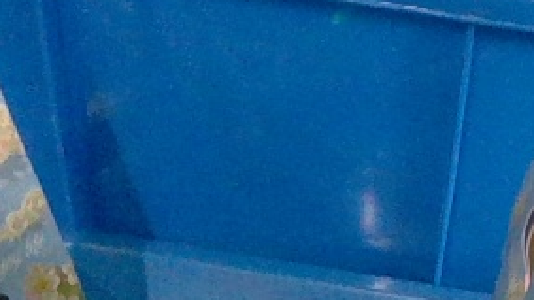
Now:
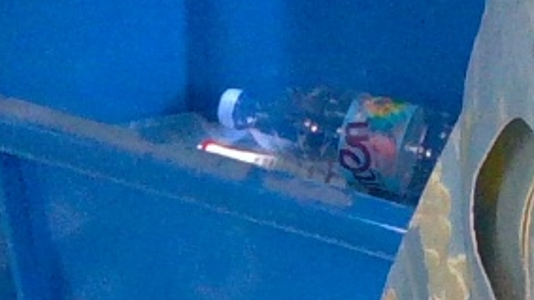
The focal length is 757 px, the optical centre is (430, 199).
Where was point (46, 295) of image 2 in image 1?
[79, 122]
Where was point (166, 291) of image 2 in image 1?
[200, 92]
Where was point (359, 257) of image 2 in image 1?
[387, 21]
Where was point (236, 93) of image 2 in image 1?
hidden
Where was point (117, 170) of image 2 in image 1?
out of view
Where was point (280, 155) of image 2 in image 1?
hidden
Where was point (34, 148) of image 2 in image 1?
out of view
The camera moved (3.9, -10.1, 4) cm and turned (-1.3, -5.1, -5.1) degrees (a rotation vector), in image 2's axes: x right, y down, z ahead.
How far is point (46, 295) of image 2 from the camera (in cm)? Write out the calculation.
Match in image 1: (79, 122)
Lens distortion: small
Without the rotation = (79, 122) rotated by (1.3, 5.1, 5.1) degrees = (165, 81)
Shift in y = 81 - 295 = -214 px
Pixels from centre = 81 - 199 = -118 px
Depth = (focal length * move down - pixels from centre * move ahead) / shift = (757 * (-10.1) - (-118) * 4) / (-214) = (-7645.7 - (-472)) / (-214) = -7173.7 / (-214) = 33.5 cm
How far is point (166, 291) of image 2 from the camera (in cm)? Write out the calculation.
Match in image 1: (200, 92)
Lens distortion: small
Without the rotation = (200, 92) rotated by (1.3, 5.1, 5.1) degrees = (282, 60)
Shift in y = 60 - 291 = -231 px
Pixels from centre = 60 - 199 = -139 px
Depth = (focal length * move down - pixels from centre * move ahead) / shift = (757 * (-10.1) - (-139) * 4) / (-231) = (-7645.7 - (-556)) / (-231) = -7089.7 / (-231) = 30.7 cm
